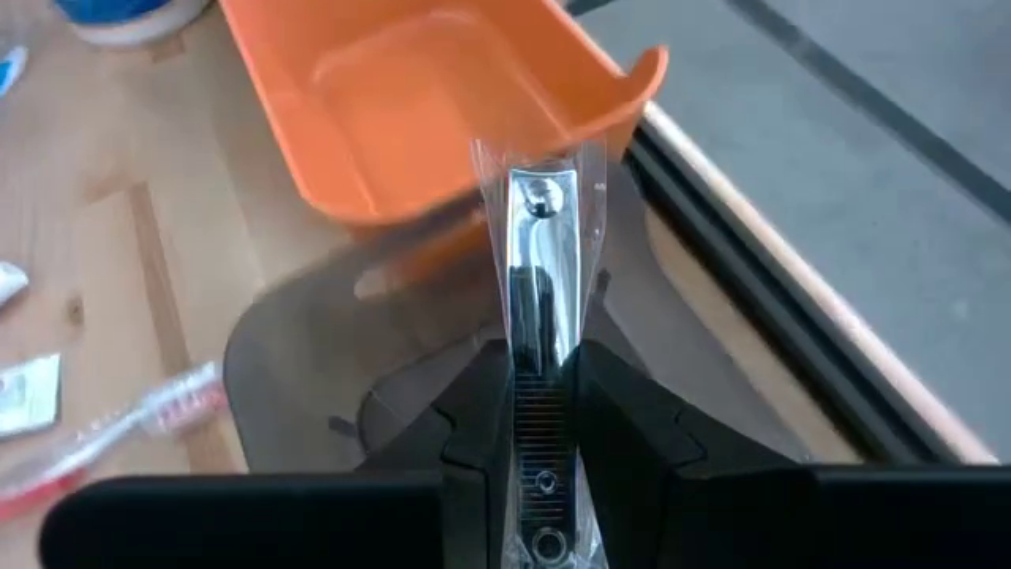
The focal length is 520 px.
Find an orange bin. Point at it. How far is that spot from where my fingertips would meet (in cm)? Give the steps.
Where the fingertips would meet: at (553, 373), depth ≈ 10.9 cm
Orange bin: at (395, 78), depth ≈ 30.8 cm
Forward = object depth - fingertip depth = 30.8 - 10.9 = 19.9 cm
Right of the fingertips ≈ -7.5 cm
Down from the fingertips ≈ -14.2 cm
Distance = sqrt(forward^2 + right^2 + down^2) = sqrt(19.9^2 + (-7.5)^2 + (-14.2)^2) = 25.6 cm
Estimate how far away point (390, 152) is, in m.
0.284
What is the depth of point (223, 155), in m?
0.295
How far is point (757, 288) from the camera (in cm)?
21.0
